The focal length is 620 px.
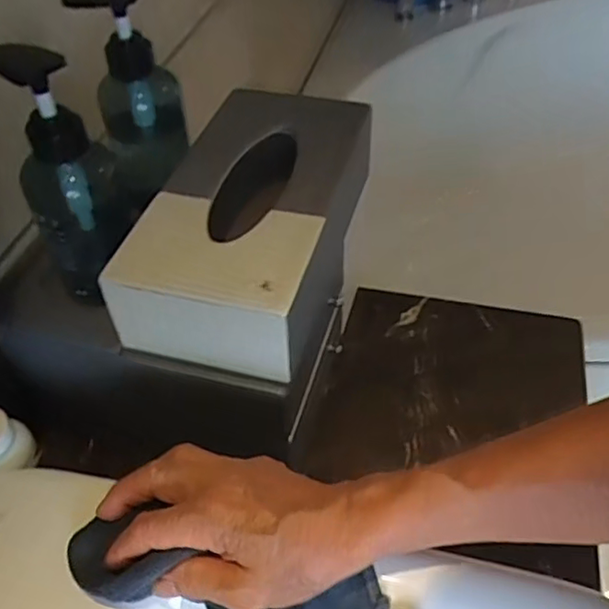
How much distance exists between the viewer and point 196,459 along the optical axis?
1.165ft

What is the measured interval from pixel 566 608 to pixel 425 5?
1334 millimetres

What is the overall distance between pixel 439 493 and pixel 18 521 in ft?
0.836

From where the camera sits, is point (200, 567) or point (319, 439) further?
point (319, 439)

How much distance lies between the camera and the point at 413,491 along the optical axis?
0.311 meters

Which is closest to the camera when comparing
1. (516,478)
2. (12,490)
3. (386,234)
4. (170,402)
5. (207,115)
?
(516,478)

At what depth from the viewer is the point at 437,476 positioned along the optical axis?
312 millimetres

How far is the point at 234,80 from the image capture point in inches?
60.85

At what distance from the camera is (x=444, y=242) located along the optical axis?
6.700 feet

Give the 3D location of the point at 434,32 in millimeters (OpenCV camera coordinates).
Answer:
(296, -616, 1428)

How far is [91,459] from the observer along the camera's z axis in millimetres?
517

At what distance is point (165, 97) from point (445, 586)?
388 mm

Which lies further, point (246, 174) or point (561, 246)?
point (561, 246)

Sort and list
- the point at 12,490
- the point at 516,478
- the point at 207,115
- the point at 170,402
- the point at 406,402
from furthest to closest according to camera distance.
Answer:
the point at 207,115
the point at 406,402
the point at 170,402
the point at 12,490
the point at 516,478

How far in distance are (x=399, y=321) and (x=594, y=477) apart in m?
0.334

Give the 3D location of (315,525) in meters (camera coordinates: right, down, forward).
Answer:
(0.006, 0.113, 0.311)

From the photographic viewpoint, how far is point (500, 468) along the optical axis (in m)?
0.312

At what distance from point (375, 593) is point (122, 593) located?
0.458ft

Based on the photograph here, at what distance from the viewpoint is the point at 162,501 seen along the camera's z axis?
345mm

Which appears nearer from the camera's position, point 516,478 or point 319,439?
point 516,478

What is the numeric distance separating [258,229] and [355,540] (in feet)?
0.653

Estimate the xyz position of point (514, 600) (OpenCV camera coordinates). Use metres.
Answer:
(0.118, 0.166, 0.339)

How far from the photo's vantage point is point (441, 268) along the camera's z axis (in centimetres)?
216.1
